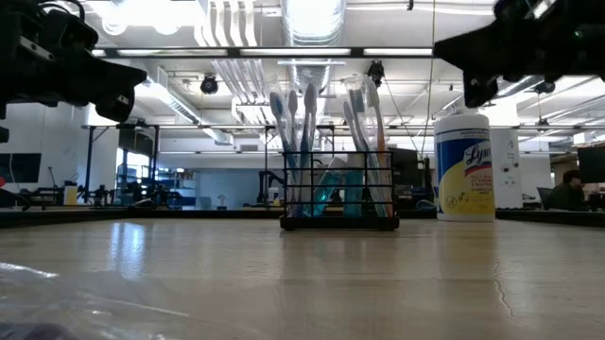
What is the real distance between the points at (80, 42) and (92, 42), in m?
0.02
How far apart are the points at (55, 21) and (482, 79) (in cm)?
52.5
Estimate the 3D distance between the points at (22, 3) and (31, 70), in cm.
15.9
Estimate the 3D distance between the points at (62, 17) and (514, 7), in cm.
54.4
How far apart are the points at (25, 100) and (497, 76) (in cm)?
59.4
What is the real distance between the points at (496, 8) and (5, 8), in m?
0.62
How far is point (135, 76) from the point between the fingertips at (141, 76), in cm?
0.7
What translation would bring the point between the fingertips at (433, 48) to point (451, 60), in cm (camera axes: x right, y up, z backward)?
2.0, -1.5, 0.1
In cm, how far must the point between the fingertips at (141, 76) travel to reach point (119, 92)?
3.6
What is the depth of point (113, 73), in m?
0.38
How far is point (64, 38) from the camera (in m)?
0.39
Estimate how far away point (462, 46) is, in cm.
33.8
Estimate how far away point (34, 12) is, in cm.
41.0
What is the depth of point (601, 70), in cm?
33.0
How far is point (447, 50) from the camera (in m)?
0.34
